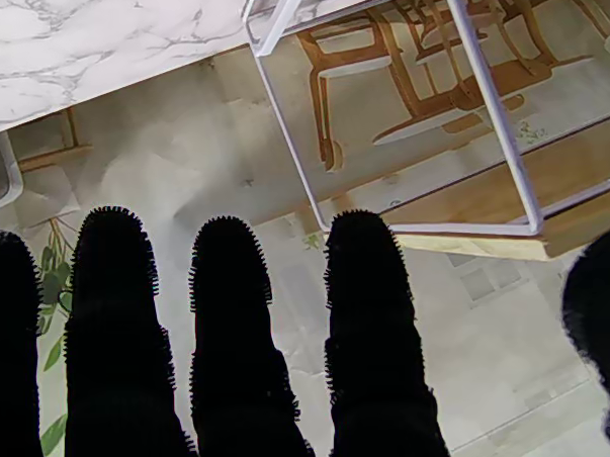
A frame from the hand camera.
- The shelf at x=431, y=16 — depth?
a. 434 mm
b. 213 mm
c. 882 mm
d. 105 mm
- c
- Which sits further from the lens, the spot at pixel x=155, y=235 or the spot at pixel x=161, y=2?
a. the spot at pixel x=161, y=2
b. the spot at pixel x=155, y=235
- b
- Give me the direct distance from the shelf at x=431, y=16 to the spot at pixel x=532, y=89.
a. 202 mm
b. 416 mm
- a
